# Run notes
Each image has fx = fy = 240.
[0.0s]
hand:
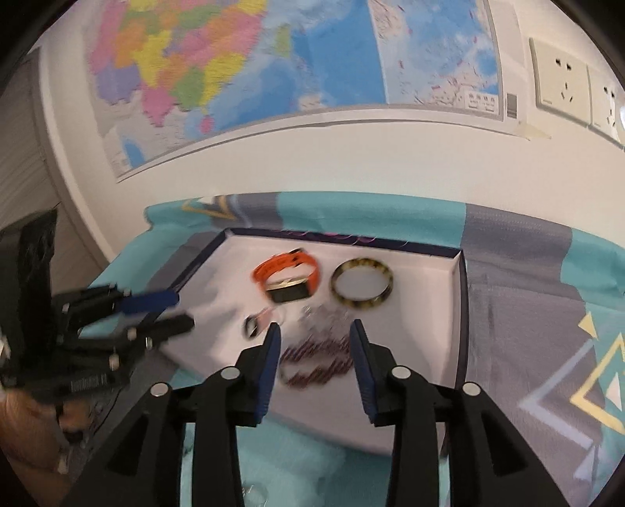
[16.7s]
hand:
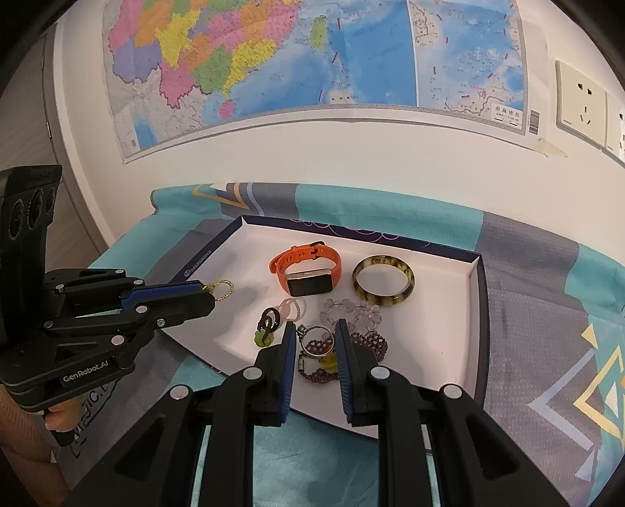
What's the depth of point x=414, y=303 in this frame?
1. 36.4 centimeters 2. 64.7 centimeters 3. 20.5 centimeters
3
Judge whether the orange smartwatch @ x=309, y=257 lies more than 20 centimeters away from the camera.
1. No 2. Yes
2
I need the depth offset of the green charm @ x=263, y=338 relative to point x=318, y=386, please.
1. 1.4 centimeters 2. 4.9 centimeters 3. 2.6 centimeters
3
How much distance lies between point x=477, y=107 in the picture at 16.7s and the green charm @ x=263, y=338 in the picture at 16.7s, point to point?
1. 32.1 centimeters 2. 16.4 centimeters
1
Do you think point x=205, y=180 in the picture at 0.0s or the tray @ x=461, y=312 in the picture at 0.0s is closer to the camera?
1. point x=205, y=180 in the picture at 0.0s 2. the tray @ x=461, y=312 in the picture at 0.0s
2
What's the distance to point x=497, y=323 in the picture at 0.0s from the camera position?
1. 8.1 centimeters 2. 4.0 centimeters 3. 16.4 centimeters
3
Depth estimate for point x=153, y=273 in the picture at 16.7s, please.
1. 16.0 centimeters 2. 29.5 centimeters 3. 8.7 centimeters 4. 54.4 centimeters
2
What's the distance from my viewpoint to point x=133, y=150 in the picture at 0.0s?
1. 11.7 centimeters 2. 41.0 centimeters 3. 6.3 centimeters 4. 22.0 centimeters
2
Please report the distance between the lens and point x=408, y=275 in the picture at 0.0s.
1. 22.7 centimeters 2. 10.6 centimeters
1
